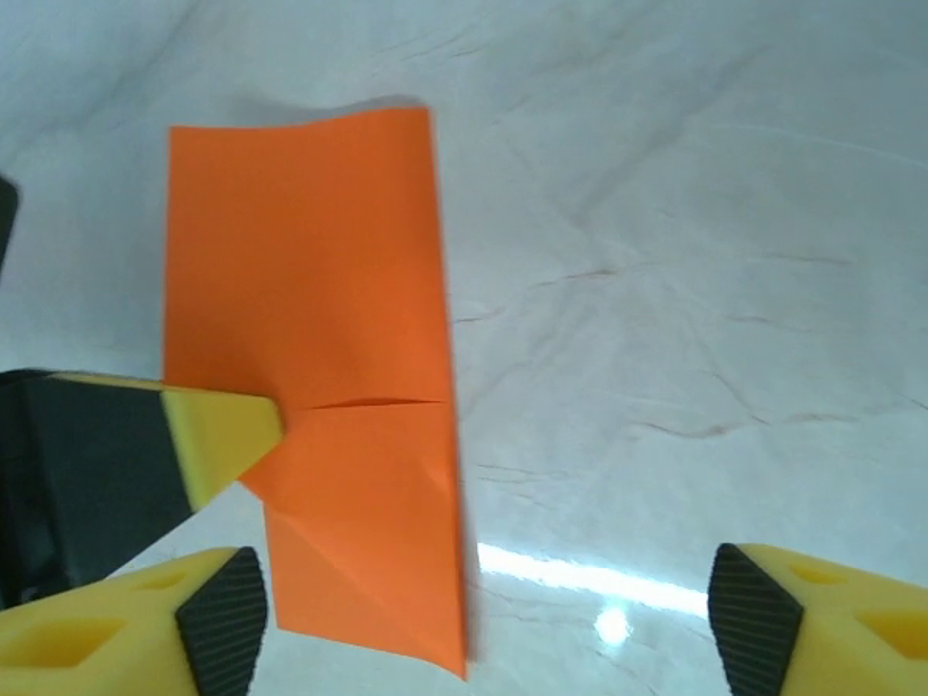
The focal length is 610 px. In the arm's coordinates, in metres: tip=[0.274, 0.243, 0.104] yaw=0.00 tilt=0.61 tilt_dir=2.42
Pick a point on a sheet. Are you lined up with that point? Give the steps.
Sheet: pixel (312, 344)
Where the gripper would land, going straight down: (639, 442)
Error right in the image ≈ -0.115 m
Error up in the image ≈ 0.028 m
Image right, in the arm's axes = (cos(yaw), sin(yaw)) = (cos(0.00), sin(0.00)) = (1.000, 0.000)
Image up, in the arm's axes = (-sin(yaw), cos(yaw)) = (0.000, 1.000)
Move = error right · image right + error up · image up = -0.115 · (1.000, 0.000) + 0.028 · (0.000, 1.000) = (-0.115, 0.028) m
New position = tip + move = (0.274, 0.243) + (-0.115, 0.028) = (0.159, 0.271) m
Length of the move = √((-0.115)² + 0.028²) = 0.118 m
Lined up (within 0.02 m)? 0.118 ≥ 0.02, so no
